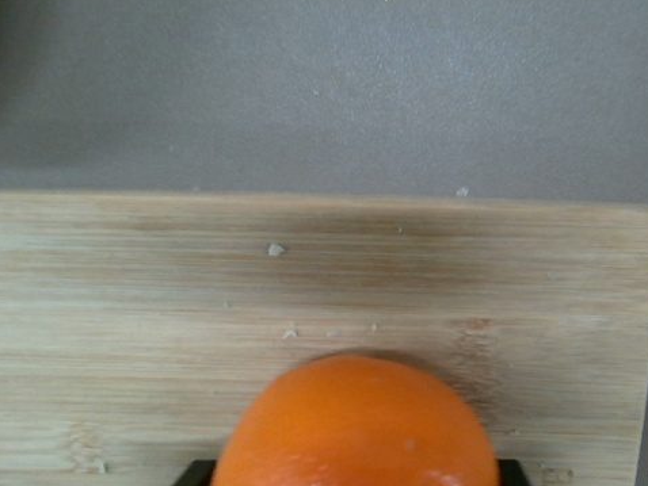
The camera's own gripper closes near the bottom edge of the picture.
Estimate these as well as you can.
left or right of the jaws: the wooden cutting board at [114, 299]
left
